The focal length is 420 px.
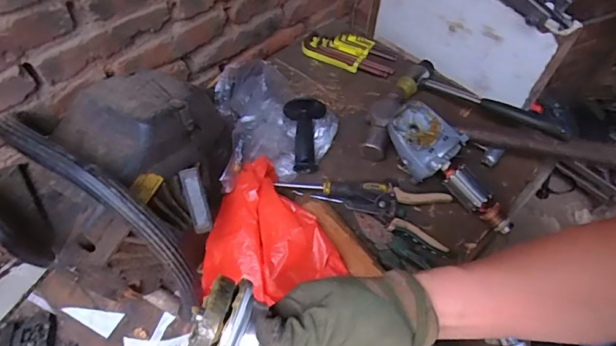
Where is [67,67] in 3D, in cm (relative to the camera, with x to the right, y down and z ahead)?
(-37.9, -16.7, 66.9)

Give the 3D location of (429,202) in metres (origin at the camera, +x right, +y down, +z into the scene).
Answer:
(0.171, 0.042, 0.598)

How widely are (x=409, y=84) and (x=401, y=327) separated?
1.561 ft

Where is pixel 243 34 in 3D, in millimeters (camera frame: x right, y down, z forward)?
(-137, -294, 897)

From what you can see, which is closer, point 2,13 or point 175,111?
point 175,111

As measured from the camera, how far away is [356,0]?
1.123 m

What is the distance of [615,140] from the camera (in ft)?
4.643

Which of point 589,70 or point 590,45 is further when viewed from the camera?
point 589,70

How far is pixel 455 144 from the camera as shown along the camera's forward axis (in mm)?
569

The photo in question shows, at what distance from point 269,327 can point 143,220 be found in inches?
6.51

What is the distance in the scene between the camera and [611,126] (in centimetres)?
150.3

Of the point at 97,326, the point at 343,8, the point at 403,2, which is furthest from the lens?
the point at 343,8

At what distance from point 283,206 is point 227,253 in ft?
0.278

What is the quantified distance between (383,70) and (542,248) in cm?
47.3

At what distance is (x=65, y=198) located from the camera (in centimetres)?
42.4

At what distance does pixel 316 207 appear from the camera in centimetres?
57.6

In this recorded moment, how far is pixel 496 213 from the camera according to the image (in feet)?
1.871

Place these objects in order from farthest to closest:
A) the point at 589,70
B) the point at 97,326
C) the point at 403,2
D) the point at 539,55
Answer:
1. the point at 589,70
2. the point at 403,2
3. the point at 539,55
4. the point at 97,326

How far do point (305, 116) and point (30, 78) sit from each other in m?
0.420

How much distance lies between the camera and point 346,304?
0.971 feet

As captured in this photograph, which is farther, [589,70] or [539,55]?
[589,70]

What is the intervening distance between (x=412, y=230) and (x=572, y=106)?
1244mm

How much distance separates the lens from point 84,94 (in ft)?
1.519
